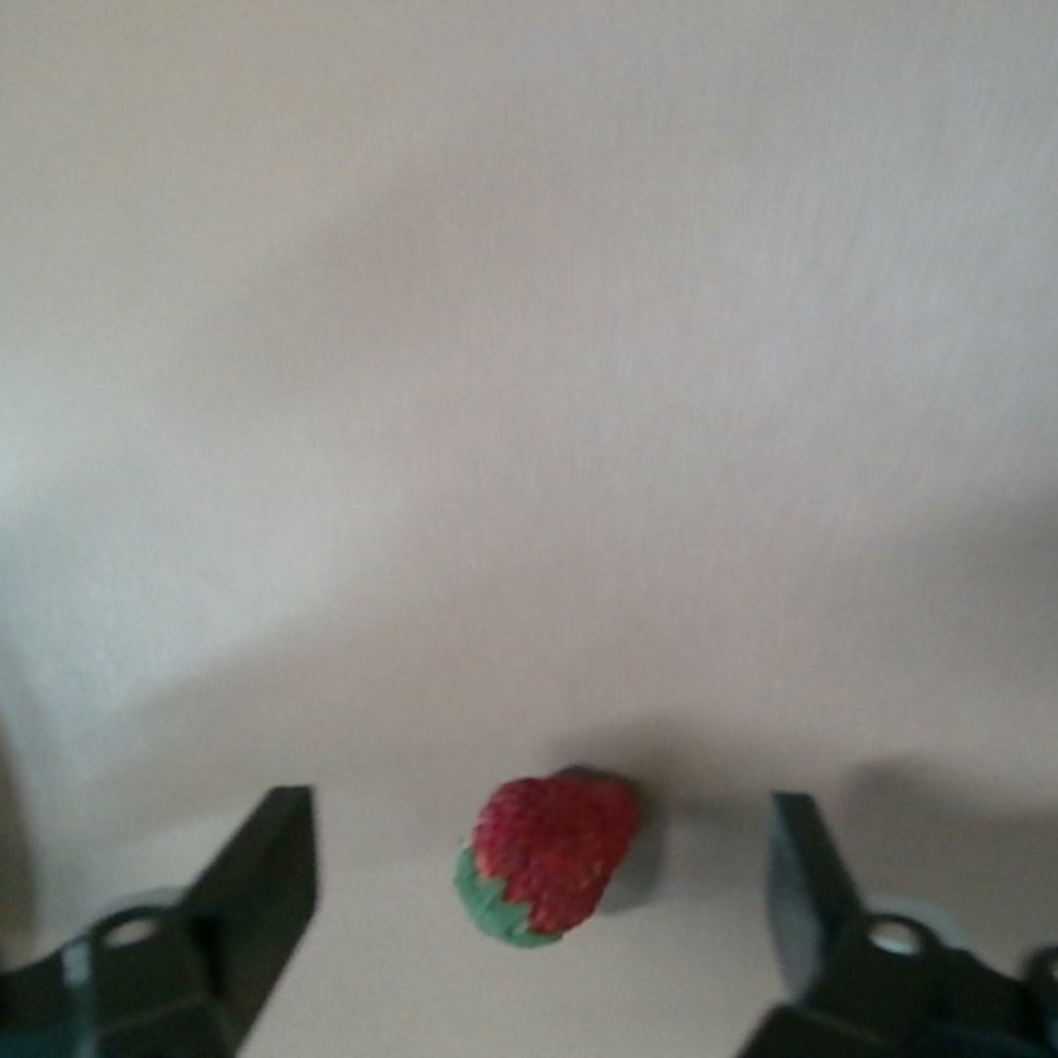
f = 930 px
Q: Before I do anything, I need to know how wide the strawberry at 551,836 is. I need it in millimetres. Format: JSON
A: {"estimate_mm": 27}
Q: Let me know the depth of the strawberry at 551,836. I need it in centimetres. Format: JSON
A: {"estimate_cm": 16.6}
